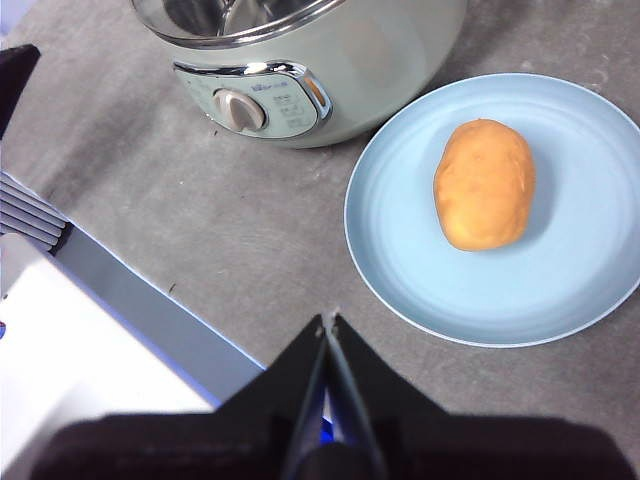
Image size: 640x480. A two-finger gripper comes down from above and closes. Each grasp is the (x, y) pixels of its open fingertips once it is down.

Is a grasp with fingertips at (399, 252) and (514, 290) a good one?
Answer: No

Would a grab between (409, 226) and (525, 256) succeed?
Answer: No

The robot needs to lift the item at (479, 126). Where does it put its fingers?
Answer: [[423, 184], [552, 203]]

